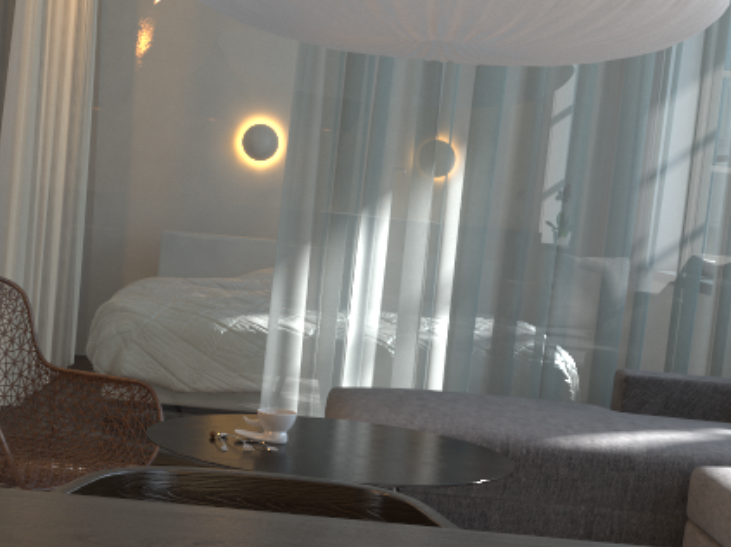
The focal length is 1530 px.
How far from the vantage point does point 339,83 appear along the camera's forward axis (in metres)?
5.27

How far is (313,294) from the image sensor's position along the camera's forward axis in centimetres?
530

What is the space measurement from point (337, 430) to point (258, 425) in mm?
307

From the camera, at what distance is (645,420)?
4.72 metres

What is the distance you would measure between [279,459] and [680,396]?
2.12 metres

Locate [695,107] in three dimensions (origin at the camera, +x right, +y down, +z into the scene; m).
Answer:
(1.12, -0.56, 5.31)

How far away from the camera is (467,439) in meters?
4.21

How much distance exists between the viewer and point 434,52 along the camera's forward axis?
4.28 metres

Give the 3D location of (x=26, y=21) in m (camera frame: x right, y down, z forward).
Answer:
(-1.15, -0.85, 5.21)

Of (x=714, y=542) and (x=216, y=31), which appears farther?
(x=216, y=31)

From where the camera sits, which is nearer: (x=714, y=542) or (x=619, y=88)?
(x=714, y=542)

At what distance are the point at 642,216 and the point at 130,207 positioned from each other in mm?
1759

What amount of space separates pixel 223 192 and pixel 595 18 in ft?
6.42

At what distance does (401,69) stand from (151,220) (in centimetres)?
100

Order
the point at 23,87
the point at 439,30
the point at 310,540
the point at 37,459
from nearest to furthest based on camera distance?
the point at 310,540 → the point at 439,30 → the point at 37,459 → the point at 23,87

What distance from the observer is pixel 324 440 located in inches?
140

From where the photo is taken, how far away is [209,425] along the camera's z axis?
11.9ft

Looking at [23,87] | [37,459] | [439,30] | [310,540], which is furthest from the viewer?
[23,87]

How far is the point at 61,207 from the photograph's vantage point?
5.25m

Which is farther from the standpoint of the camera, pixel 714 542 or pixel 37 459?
pixel 37 459

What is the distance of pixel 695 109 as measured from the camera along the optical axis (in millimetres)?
5312

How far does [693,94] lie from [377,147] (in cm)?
109

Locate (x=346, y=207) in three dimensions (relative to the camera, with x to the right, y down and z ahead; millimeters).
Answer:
(-67, -223, 5288)
